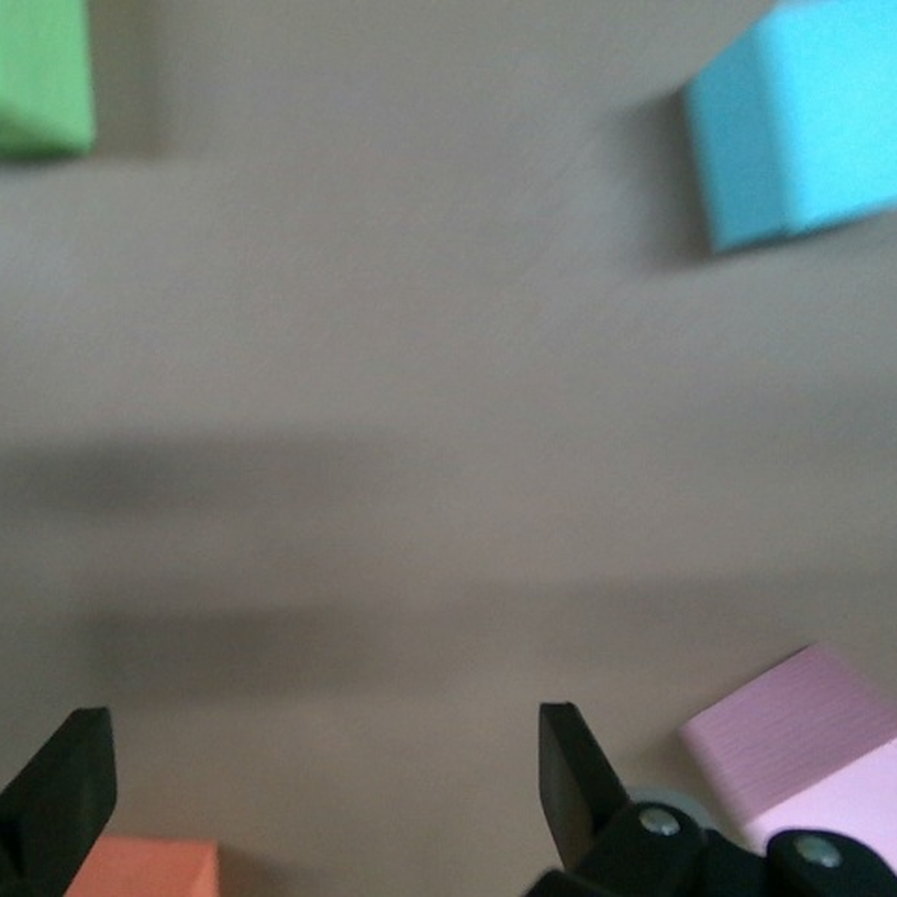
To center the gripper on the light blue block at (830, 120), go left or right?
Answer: Right.
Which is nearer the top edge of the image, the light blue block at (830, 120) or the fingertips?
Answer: The light blue block at (830, 120).
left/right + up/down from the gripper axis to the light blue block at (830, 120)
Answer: 13.4 centimetres right; 14.5 centimetres up.
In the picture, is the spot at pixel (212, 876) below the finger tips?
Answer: Yes.
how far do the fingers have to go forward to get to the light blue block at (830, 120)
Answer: 4.5 centimetres.
